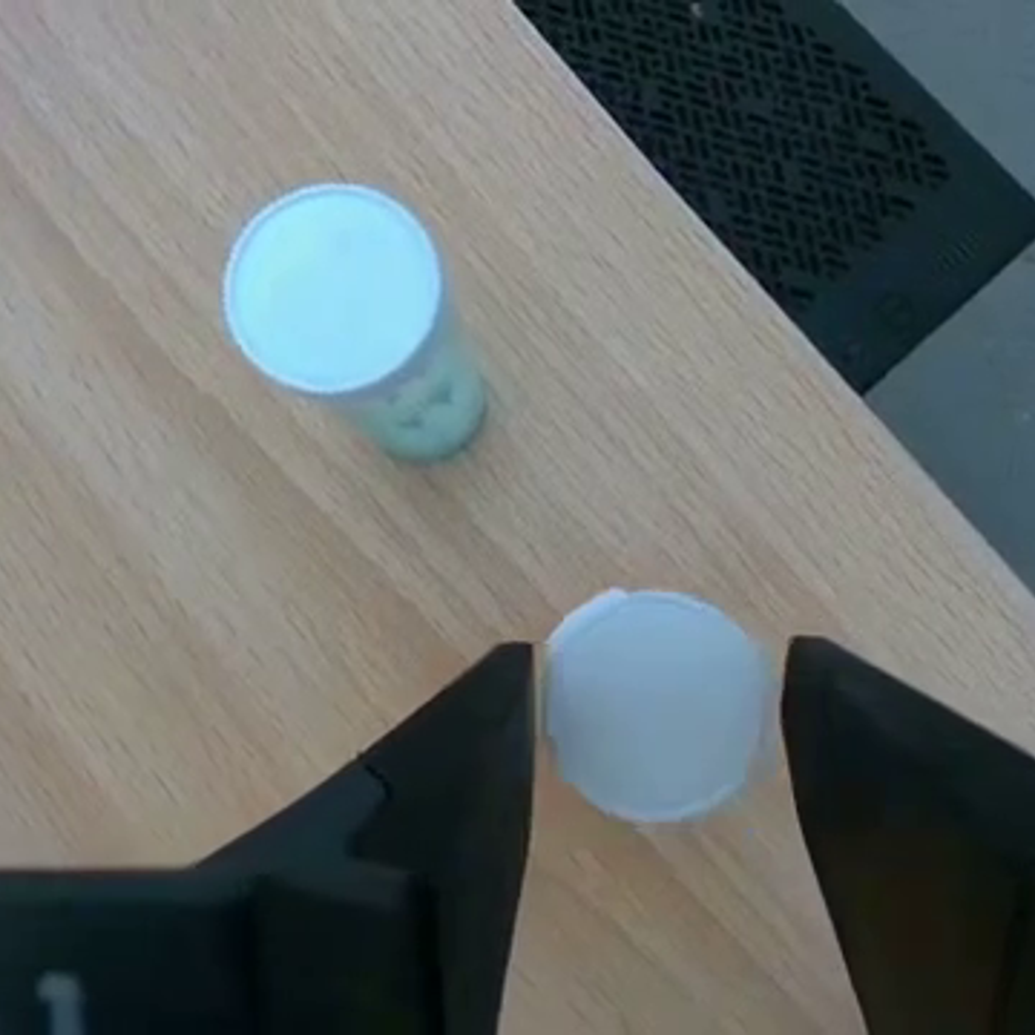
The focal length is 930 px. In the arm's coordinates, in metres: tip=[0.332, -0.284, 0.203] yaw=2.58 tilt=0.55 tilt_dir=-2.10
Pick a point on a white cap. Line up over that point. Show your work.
White cap: at (648, 705)
Going straight down, the gripper lands at: (667, 679)
Offset right in the picture ≈ -0.003 m
Offset up in the picture ≈ -0.003 m
Picture right, in the arm's axes = (cos(yaw), sin(yaw)) = (cos(2.58), sin(2.58)) = (-0.846, 0.533)
Picture up, in the arm's axes = (-sin(yaw), cos(yaw)) = (-0.533, -0.846)
Move = offset right × picture right + offset up × picture up = -0.003 × (-0.846, 0.533) + (-0.003) × (-0.533, -0.846) = (0.004, 0.001) m
New position = tip + move = (0.332, -0.284) + (0.004, 0.001) = (0.336, -0.283) m
Distance to move = √(0.004² + 0.001²) = 0.004 m
Lined up before moving (within 0.02 m)? 0.004 < 0.02, so yes
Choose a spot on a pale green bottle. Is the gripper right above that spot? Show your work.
Pale green bottle: at (349, 303)
Going straight down, the gripper lands at: (667, 679)
Offset right in the picture ≈ -0.038 m
Offset up in the picture ≈ 0.043 m
Picture right, in the arm's axes = (cos(yaw), sin(yaw)) = (cos(2.58), sin(2.58)) = (-0.846, 0.533)
Picture up, in the arm's axes = (-sin(yaw), cos(yaw)) = (-0.533, -0.846)
Move = offset right × picture right + offset up × picture up = -0.038 × (-0.846, 0.533) + 0.043 × (-0.533, -0.846) = (0.009, -0.057) m
New position = tip + move = (0.332, -0.284) + (0.009, -0.057) = (0.341, -0.341) m
Distance to move = √(0.009² + (-0.057)²) = 0.058 m
Lined up (within 0.02 m)? 0.058 ≥ 0.02, so no
